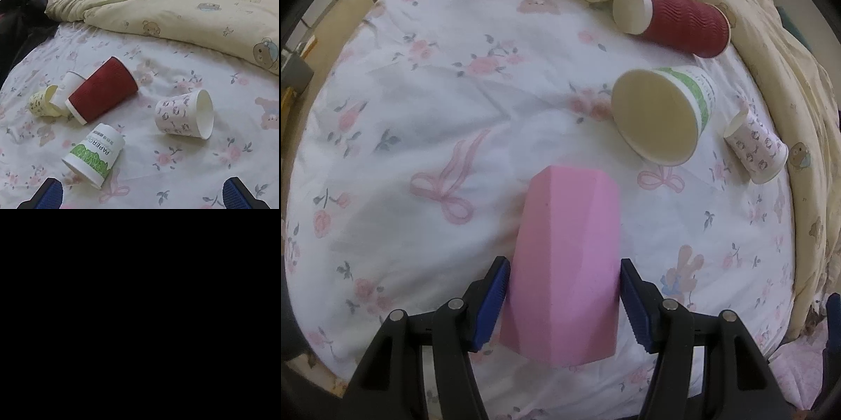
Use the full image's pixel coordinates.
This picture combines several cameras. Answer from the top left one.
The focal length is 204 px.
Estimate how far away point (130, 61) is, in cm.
47.3
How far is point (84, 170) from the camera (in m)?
0.256
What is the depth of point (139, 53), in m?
0.471
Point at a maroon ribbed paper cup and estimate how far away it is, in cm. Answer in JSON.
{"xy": [103, 95], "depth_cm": 35.9}
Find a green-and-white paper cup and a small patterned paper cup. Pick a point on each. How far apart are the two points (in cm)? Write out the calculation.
Green-and-white paper cup: pixel (94, 156), depth ≈ 27.0 cm
Small patterned paper cup: pixel (184, 114), depth ≈ 26.6 cm
Offset across the image ≈ 13.2 cm
Depth offset = 27.0 - 26.6 = 0.4 cm
Total distance = sqrt(offset across the image^2 + depth offset^2) = sqrt(13.2^2 + 0.4^2) = 13.2 cm
